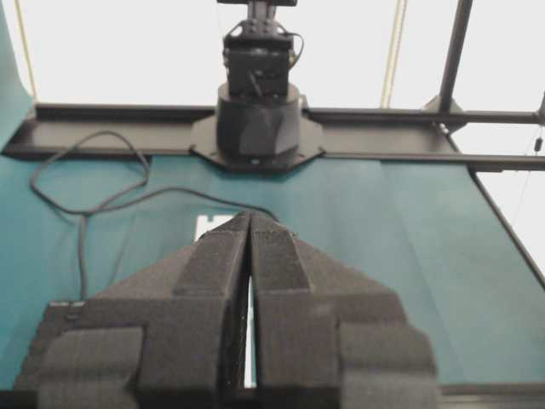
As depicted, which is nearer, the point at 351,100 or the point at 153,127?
the point at 153,127

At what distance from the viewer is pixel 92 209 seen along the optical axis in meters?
0.690

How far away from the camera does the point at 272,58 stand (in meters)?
0.730

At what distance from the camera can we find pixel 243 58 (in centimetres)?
72.7

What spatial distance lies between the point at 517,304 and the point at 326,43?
648 mm

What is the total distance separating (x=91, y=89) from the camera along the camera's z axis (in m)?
1.075

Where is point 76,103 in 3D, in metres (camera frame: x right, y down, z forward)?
(-0.324, -0.170, 0.945)

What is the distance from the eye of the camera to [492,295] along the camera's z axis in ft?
1.885

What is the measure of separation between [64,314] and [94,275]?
0.079m

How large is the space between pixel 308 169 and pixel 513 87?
0.541 m

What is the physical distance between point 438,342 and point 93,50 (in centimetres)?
82.6

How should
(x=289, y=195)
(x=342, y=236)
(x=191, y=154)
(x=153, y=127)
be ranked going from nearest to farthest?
(x=342, y=236) < (x=289, y=195) < (x=191, y=154) < (x=153, y=127)

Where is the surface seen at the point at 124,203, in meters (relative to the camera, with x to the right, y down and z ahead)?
(-0.178, 0.003, 0.705)

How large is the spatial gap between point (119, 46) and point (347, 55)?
0.437 metres

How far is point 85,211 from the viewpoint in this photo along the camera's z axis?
26.85 inches

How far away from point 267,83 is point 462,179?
1.032ft

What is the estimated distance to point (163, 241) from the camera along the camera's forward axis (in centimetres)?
63.8

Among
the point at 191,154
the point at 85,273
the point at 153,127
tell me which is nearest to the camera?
the point at 85,273

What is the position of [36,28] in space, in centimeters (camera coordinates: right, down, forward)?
(-42.3, -32.4, 101.4)

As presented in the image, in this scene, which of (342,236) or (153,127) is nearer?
(342,236)

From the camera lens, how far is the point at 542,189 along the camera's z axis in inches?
30.36

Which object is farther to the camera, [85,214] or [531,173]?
[531,173]

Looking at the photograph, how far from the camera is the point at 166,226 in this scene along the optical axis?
0.666 m
